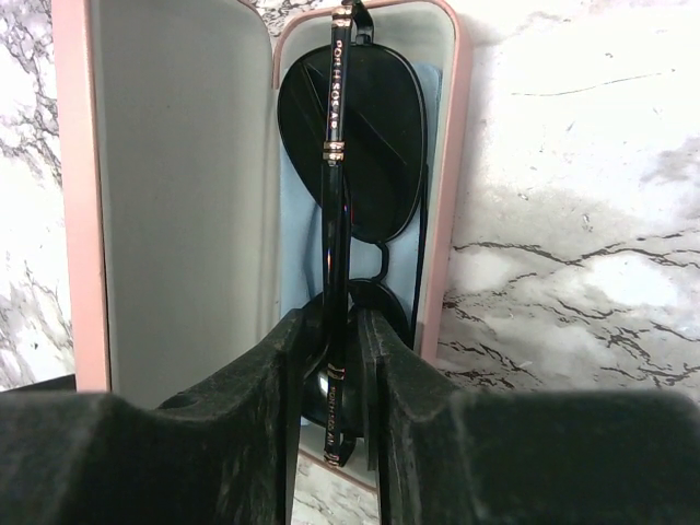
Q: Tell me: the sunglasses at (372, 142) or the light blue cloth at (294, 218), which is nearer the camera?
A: sunglasses
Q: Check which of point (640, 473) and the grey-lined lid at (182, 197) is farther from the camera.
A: grey-lined lid at (182, 197)
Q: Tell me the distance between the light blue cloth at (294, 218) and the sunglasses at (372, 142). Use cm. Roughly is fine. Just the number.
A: 4
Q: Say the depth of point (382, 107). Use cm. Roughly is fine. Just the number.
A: 13
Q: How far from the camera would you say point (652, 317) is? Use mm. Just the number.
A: 112
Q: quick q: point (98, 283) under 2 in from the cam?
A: no
